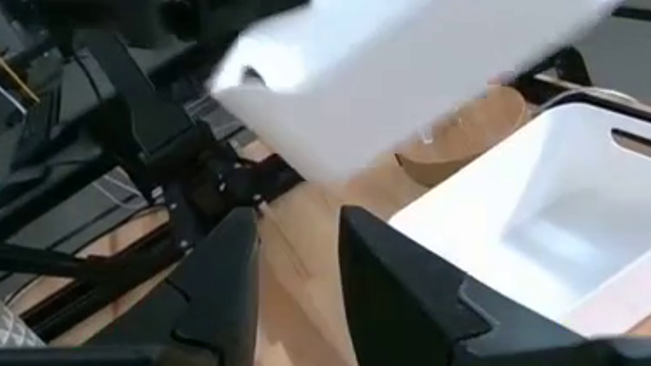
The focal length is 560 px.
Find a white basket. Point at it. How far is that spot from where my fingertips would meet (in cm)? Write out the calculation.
Where the fingertips would meet: pixel (305, 229), depth ≈ 10.9 cm
White basket: pixel (581, 225), depth ≈ 44.9 cm
Forward = object depth - fingertip depth = 44.9 - 10.9 = 34.0 cm
Right of the fingertips ≈ 25.6 cm
Down from the fingertips ≈ 5.5 cm
Total distance = sqrt(forward^2 + right^2 + down^2) = sqrt(34.0^2 + 25.6^2 + 5.5^2) = 42.9 cm
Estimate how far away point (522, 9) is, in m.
0.281
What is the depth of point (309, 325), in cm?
50.5
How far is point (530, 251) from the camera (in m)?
0.454
